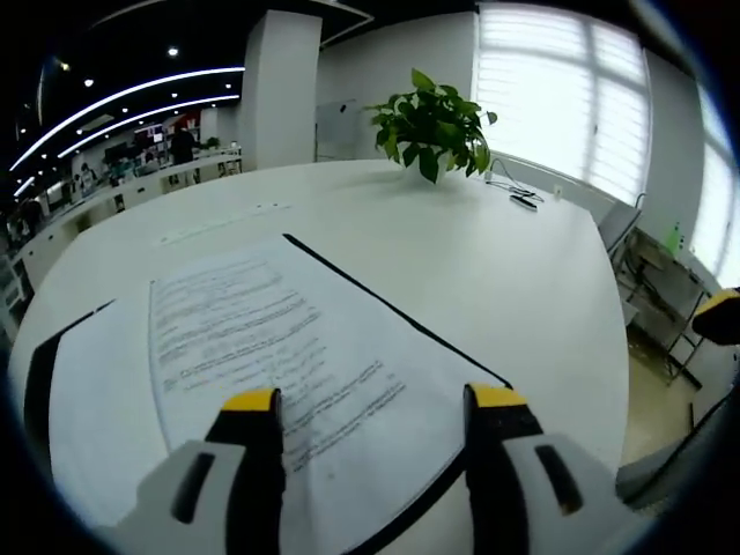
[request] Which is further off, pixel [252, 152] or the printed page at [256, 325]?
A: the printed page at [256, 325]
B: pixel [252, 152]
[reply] B
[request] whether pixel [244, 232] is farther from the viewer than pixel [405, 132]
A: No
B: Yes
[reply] A
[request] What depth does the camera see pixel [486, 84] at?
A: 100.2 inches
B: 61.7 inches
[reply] B
